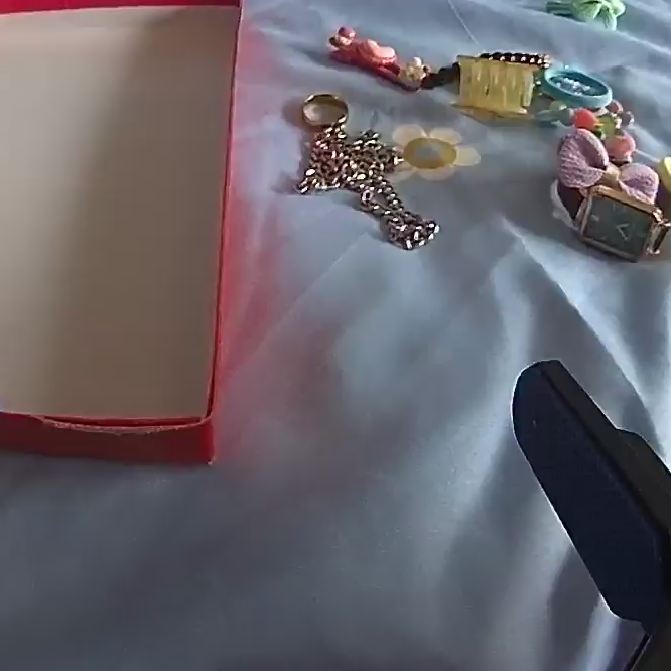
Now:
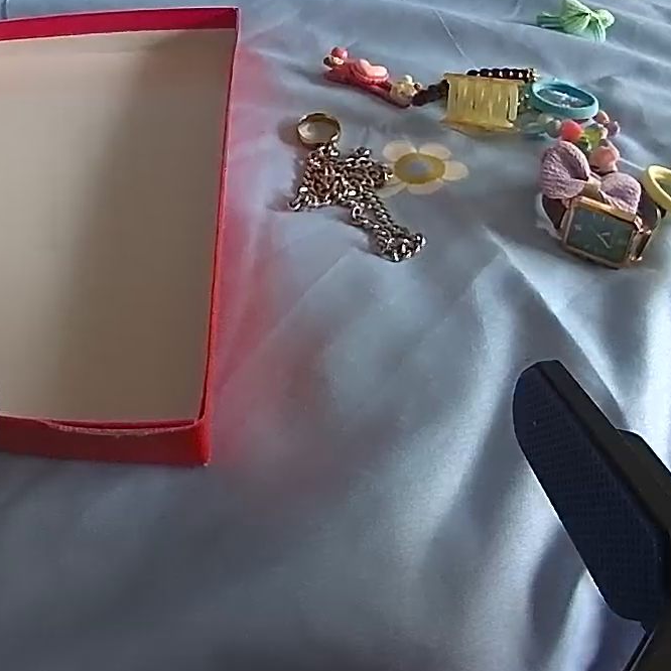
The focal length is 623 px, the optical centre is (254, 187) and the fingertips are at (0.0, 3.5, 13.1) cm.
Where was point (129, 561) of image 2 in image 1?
[123, 570]
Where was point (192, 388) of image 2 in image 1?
[199, 383]
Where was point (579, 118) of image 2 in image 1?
[593, 106]
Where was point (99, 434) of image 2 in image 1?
[98, 432]
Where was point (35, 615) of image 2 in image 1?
[24, 625]
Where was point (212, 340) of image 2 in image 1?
[218, 331]
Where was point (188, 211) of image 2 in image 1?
[192, 193]
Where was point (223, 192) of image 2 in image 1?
[228, 175]
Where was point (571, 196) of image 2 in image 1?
[588, 185]
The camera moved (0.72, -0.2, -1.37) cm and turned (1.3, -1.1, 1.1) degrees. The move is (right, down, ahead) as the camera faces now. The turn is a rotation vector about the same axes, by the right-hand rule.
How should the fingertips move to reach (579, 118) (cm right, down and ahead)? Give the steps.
In image 1: (593, 106)
Lens distortion: too large to triangulate
Depth ≈ 29.7 cm
Right of the camera ≈ 17.3 cm
Down from the camera ≈ -3.7 cm
From the fingertips = (right, down, depth) − fingertips = (17.3, -3.7, 29.7) − (0.0, 3.5, 13.1) = (17.3, -7.2, 16.6) cm
Would the fingertips close on that exact spot? no
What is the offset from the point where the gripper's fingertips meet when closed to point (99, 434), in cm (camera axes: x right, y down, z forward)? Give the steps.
In image 1: (98, 432)
Lens distortion: too large to triangulate
Depth ≈ 17.0 cm
Right of the camera ≈ -4.6 cm
Down from the camera ≈ 7.3 cm
From the fingertips = (right, down, depth) − fingertips = (-4.6, 7.3, 17.0) − (0.0, 3.5, 13.1) = (-4.6, 3.8, 3.9) cm
Would the fingertips close on that exact spot? no
